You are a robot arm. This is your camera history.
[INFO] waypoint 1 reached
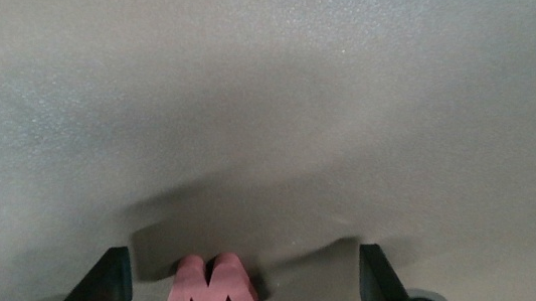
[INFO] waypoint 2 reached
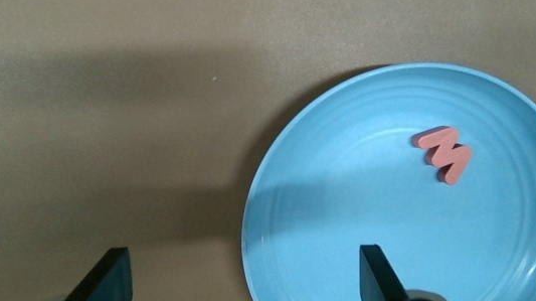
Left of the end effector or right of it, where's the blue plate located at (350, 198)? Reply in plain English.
I'd say right.
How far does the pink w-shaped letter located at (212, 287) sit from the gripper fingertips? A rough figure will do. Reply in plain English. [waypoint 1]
That's about 2cm.
